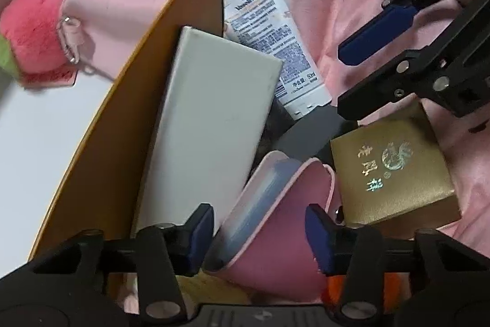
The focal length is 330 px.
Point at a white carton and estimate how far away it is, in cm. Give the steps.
Pixel: (211, 121)
Edge pixels: (156, 128), (255, 154)
Size in the image = √((255 − 156)² + (154 − 128)²) = 102 px
Real size ≈ 5.7 cm
Depth = focal length × real size / size in the image = 330 × 5.7 / 102 = 18.4 cm
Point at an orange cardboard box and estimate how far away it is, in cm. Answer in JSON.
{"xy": [135, 85], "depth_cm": 14.3}
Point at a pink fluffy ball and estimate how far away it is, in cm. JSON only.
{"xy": [30, 36], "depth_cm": 21.5}
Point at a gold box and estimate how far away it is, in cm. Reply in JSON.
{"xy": [390, 174], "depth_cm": 16.3}
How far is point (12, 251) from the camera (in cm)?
19.5
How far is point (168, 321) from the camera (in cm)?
5.6
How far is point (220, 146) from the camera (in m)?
0.180
